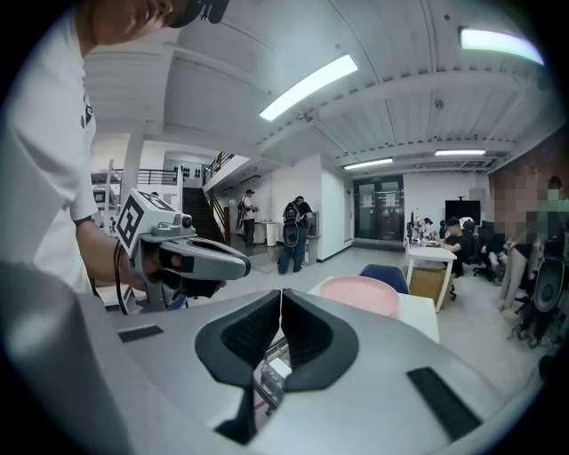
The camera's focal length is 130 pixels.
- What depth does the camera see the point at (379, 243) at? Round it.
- Estimated at 449 cm.
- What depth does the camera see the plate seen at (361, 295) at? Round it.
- Estimated at 39 cm.
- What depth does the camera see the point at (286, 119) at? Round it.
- Estimated at 201 cm.
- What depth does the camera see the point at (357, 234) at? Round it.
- Estimated at 504 cm.
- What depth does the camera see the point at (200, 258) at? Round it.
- Estimated at 13 cm.
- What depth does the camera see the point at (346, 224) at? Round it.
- Estimated at 447 cm.
